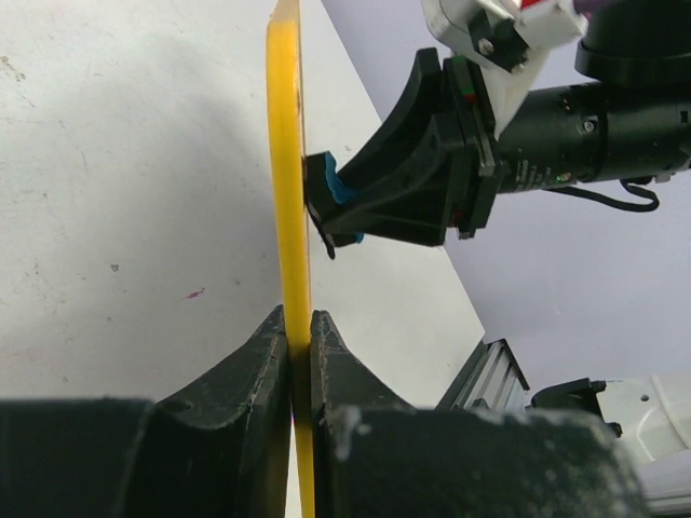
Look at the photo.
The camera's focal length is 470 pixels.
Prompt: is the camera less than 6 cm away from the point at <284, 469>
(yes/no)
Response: no

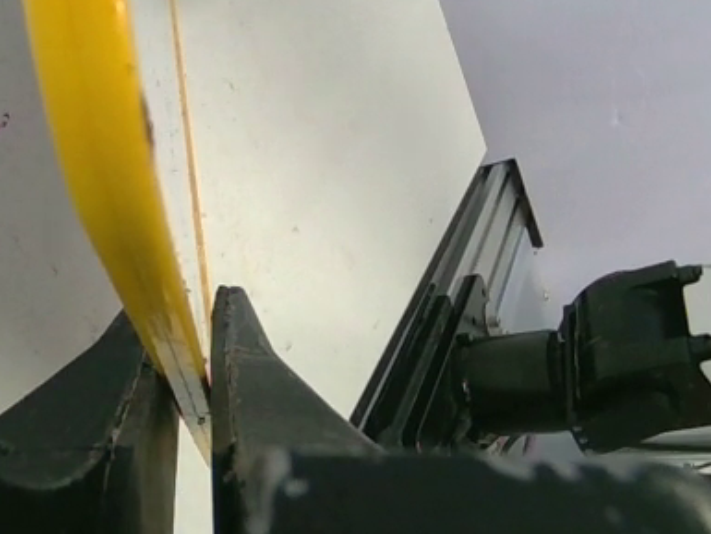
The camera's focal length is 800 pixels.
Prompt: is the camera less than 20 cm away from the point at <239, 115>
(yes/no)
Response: no

